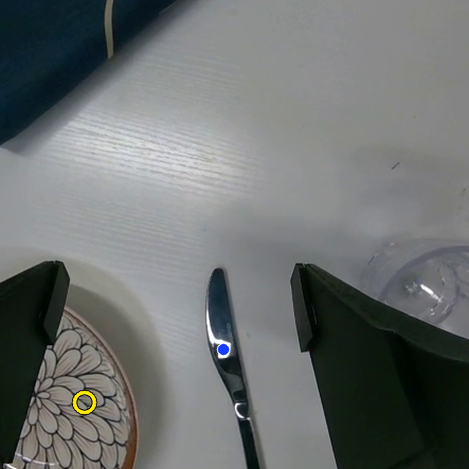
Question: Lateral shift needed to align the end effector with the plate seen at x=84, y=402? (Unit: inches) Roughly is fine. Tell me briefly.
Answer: Best guess: 3in to the left.

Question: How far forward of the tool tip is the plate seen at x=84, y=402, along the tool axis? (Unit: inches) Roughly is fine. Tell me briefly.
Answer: Approx. 1in.

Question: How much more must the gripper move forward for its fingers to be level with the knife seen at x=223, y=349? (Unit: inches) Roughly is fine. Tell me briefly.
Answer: I'd say 2in.

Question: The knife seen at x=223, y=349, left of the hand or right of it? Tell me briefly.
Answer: That's right.

